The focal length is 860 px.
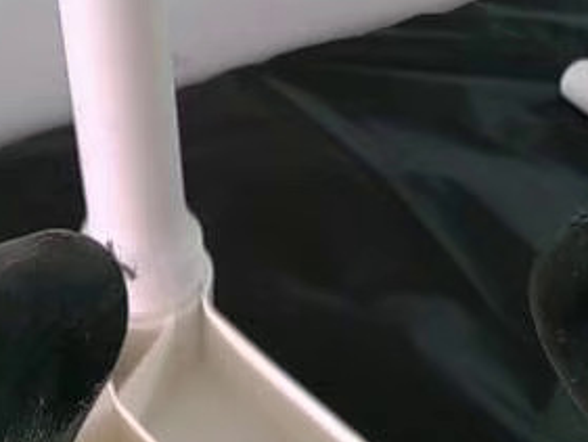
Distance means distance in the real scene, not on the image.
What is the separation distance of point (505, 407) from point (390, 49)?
279 mm

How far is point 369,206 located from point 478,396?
133 millimetres

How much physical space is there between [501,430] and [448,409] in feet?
0.069

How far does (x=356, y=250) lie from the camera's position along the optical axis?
0.412 metres

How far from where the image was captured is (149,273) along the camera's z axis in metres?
0.271

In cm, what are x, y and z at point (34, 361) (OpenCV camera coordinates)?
(-2.3, 1.2, 7.3)

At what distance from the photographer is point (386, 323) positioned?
369 millimetres

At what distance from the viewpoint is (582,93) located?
0.502 meters

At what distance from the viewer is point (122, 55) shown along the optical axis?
0.231 meters

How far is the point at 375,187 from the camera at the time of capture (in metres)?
0.447

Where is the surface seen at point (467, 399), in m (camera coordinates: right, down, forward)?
(0.067, 0.069, 0.331)

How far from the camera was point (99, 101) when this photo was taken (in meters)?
0.240

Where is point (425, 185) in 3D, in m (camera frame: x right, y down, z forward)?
(0.069, -0.019, 0.448)

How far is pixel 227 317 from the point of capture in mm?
366

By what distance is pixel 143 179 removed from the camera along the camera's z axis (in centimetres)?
25.3
